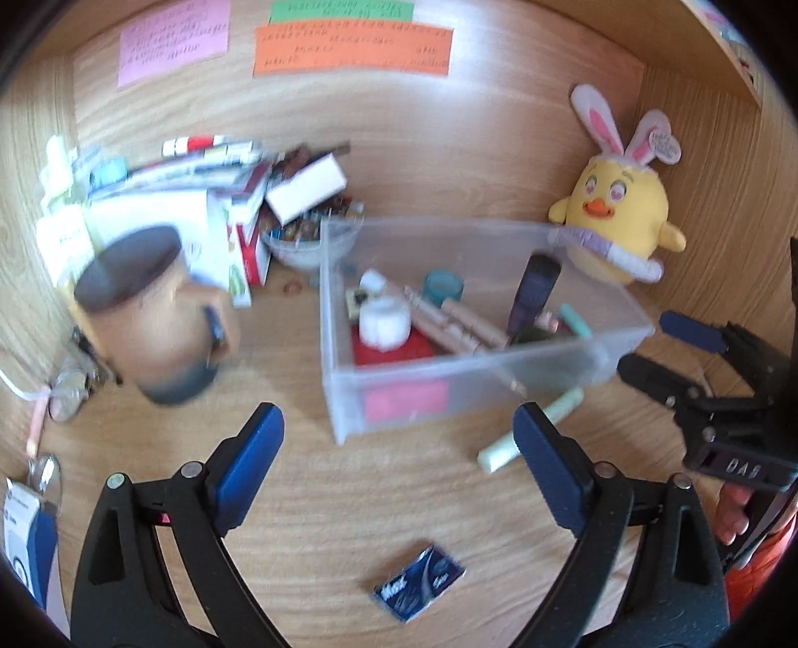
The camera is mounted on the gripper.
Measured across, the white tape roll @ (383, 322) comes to 4 centimetres.
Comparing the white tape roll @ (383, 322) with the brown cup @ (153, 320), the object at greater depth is the white tape roll.
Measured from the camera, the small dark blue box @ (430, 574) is 13 centimetres away.
